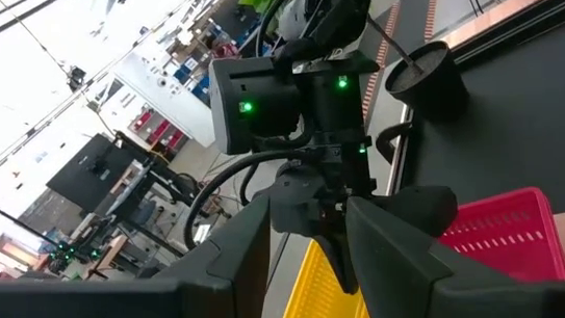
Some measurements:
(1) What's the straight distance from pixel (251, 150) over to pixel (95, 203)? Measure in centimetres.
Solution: About 316.5 cm.
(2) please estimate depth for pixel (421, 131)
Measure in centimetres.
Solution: Approximately 60.0 cm.
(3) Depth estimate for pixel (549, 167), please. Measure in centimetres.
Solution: Pixel (549, 167) sits about 38.1 cm away.
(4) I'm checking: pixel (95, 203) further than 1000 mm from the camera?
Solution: yes
